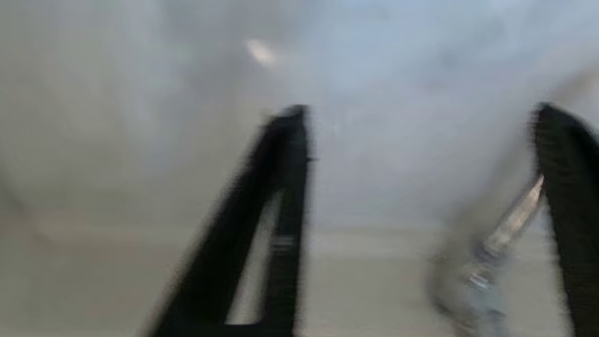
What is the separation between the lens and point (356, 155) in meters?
0.558

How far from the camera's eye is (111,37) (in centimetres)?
43.5

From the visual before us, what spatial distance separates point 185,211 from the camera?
640mm

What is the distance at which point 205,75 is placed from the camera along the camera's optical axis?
467mm

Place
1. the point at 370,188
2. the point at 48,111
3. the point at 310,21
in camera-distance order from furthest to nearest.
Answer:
the point at 370,188
the point at 48,111
the point at 310,21

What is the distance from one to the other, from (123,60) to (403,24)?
0.635ft

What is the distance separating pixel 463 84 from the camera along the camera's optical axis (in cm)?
47.3

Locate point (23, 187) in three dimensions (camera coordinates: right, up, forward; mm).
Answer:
(-243, -17, 597)

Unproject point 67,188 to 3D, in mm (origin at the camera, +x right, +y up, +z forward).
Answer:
(-207, -18, 603)

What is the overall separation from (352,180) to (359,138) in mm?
71

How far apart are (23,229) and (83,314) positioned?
9.7 cm

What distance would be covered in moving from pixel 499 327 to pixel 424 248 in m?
0.124

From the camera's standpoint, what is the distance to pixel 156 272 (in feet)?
2.144

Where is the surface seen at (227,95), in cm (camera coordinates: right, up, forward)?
(-5.2, 5.5, 48.5)

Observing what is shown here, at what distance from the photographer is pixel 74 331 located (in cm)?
61.3

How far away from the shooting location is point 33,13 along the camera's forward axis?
418 millimetres

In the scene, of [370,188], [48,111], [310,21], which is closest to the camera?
[310,21]

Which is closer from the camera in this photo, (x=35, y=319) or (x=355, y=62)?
(x=355, y=62)

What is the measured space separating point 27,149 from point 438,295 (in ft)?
1.336

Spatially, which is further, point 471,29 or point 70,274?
point 70,274

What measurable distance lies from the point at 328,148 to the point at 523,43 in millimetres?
187

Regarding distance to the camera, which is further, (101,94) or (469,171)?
(469,171)

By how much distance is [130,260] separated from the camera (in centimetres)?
65.7
